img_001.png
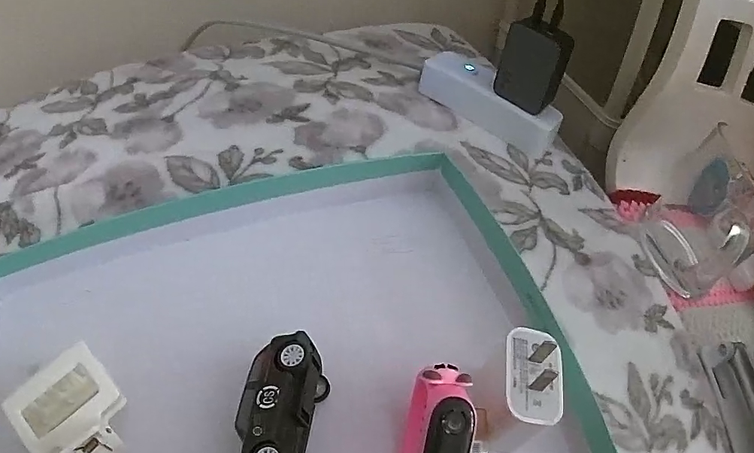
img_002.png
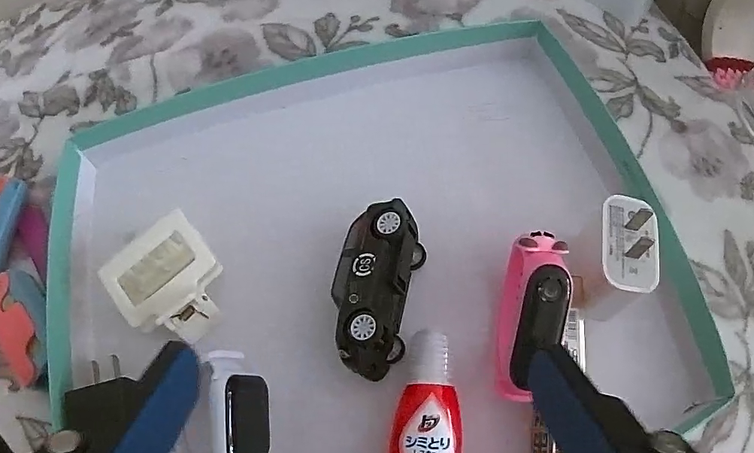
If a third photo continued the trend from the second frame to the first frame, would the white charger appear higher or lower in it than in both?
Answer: lower
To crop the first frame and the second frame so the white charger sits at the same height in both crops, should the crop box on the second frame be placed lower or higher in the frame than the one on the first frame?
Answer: higher
